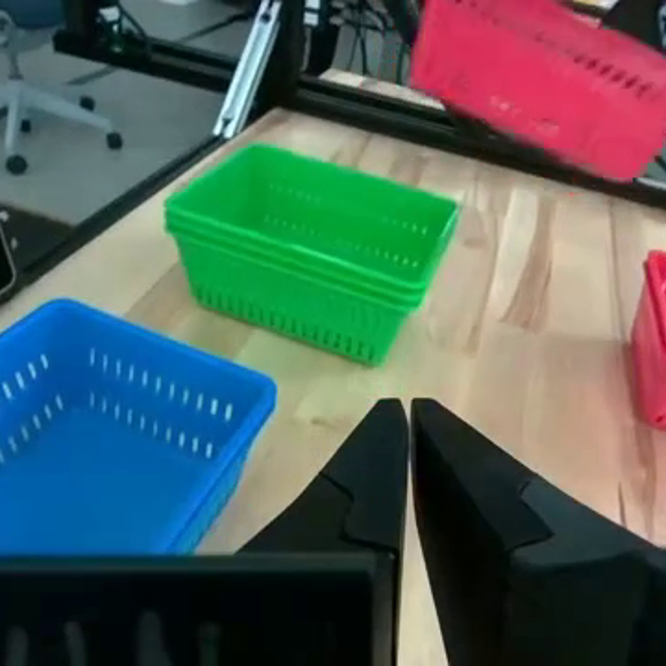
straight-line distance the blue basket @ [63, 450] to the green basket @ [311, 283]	14.5 centimetres.
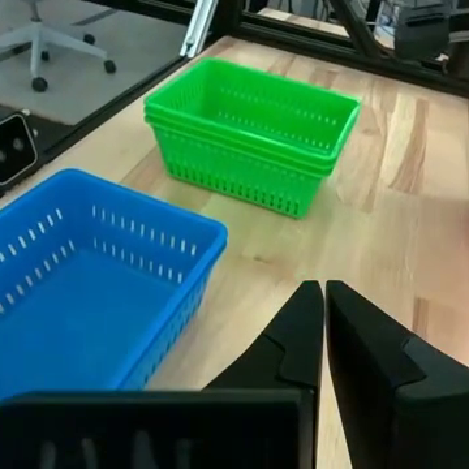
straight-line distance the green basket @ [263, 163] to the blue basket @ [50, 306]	17.0 centimetres.
